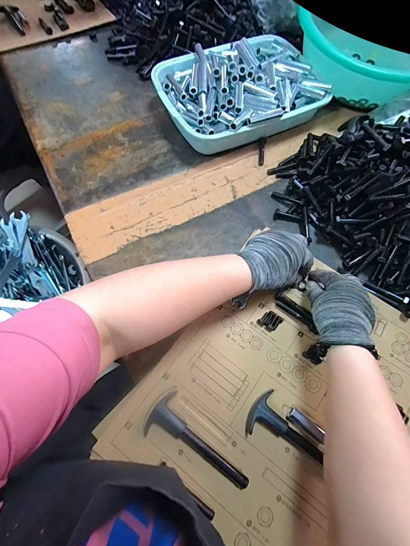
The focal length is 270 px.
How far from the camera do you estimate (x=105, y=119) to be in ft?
1.859

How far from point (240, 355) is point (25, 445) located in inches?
9.74

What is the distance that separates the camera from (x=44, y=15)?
2.359ft

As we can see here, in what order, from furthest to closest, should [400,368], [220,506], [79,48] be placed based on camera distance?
[79,48]
[400,368]
[220,506]

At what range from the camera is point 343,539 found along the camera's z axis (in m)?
0.214

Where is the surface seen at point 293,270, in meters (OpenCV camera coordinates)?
(0.110, -0.003, 0.337)

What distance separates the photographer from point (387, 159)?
417 millimetres

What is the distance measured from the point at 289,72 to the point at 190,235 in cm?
39.1

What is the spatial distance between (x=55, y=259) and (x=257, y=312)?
1.537 feet

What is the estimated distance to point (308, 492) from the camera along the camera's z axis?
30.6 cm

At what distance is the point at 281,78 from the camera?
0.522 m

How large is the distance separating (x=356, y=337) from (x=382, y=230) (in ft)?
0.702

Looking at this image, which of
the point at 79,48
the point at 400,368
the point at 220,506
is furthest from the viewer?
the point at 79,48

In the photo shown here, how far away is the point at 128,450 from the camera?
30.9cm

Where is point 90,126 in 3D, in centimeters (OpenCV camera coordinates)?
(-23.5, -30.2, 55.8)

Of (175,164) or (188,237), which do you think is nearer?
(188,237)

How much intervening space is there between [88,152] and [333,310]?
0.513 m

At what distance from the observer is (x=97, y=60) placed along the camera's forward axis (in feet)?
2.193

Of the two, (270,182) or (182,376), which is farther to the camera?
(270,182)

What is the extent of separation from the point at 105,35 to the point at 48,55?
0.521 ft

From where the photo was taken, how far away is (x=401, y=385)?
0.353 metres

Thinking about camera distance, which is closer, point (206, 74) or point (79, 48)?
point (206, 74)

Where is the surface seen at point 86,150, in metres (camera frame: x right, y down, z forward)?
(-0.231, -0.240, 0.527)
